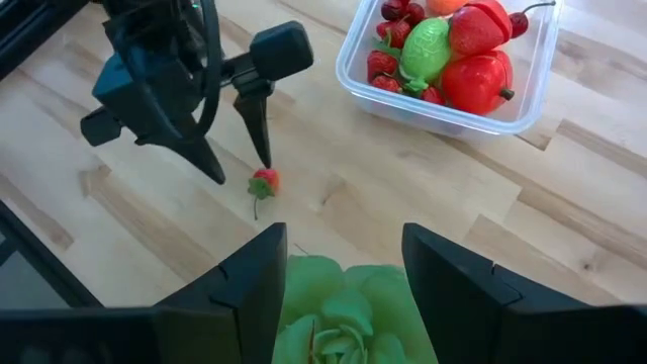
Q: For this image, determine the depth of the spot at pixel (475, 154). A rough figure will do.
A: 13 inches
Q: Which sits closer to the camera, the spot at pixel (48, 187) or the spot at pixel (476, 112), in this frame?
A: The spot at pixel (476, 112)
Q: How far is the spot at pixel (214, 226) from where the picture was taken? A rough figure will do.
A: 13 inches
Q: Work out which of the spot at pixel (160, 27) and the spot at pixel (538, 191) is closer to the camera.
A: The spot at pixel (160, 27)
Q: The spot at pixel (537, 269) — depth? A rough figure will do.
A: 11 inches
Q: Distance, the spot at pixel (475, 154) to the spot at pixel (48, 187)? A rough figure will do.
A: 18 inches
